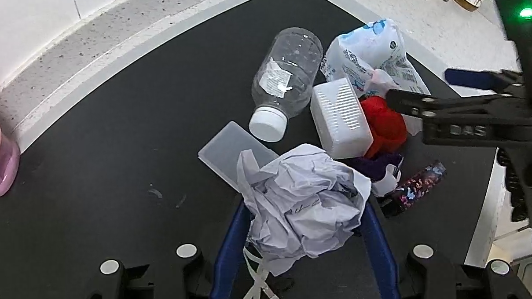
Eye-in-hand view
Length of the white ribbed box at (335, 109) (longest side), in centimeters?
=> 8 cm.
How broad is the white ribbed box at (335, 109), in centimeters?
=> 5 cm.
